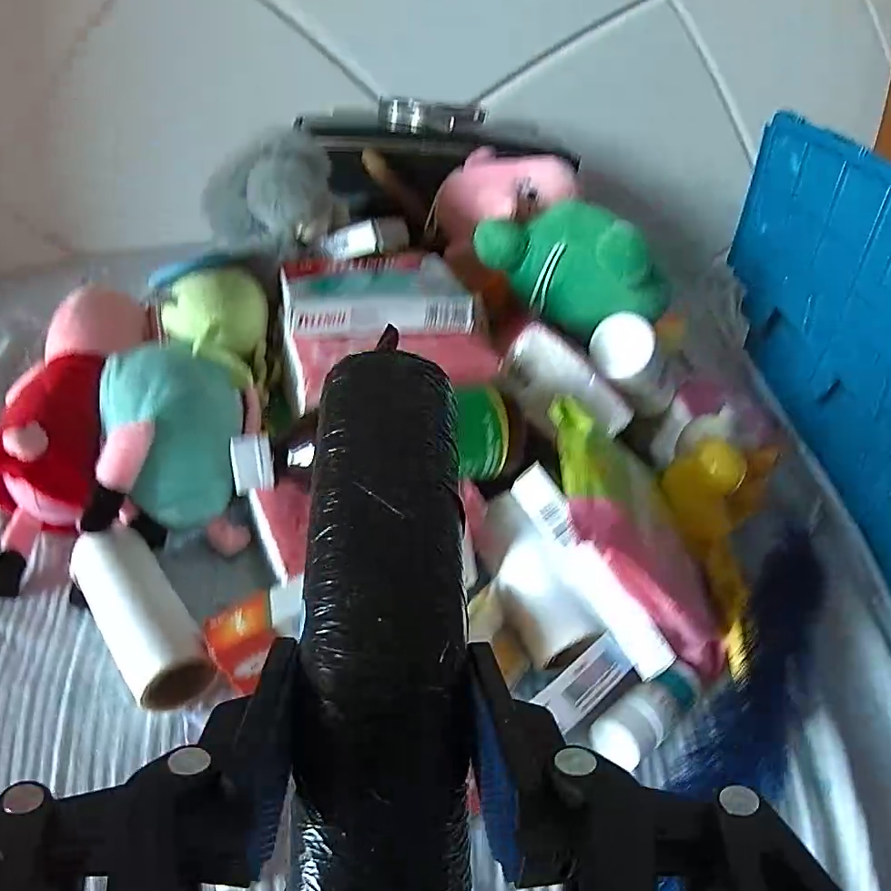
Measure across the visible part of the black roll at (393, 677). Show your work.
Real size ≈ 3.5 cm
Endpoints: (295, 674), (470, 680)
Size in the image = sqrt((470 - 295)^2 + (680 - 674)^2) = 175 px
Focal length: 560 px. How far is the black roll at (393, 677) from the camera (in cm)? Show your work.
Depth = focal length * real size / size in the image = 560 * 3.5 / 175 = 11.2 cm
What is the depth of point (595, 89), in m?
0.49
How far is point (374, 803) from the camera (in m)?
0.09
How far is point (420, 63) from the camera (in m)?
0.47
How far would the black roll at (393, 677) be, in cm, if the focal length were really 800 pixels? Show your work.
Depth = focal length * real size / size in the image = 800 * 3.5 / 175 = 16.0 cm
